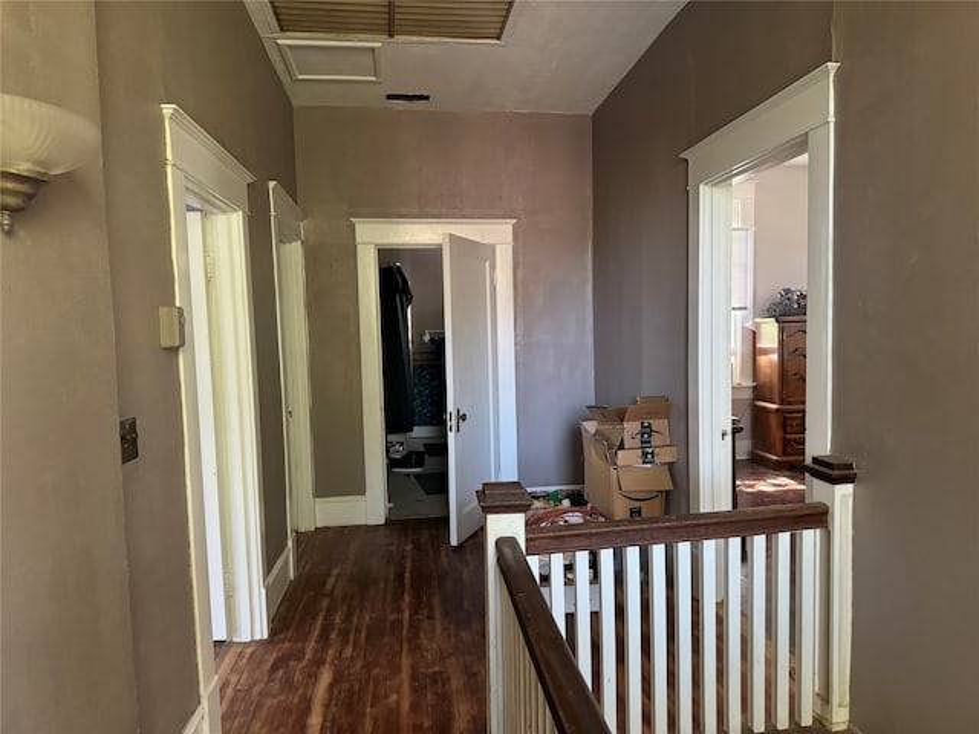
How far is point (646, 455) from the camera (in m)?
3.084
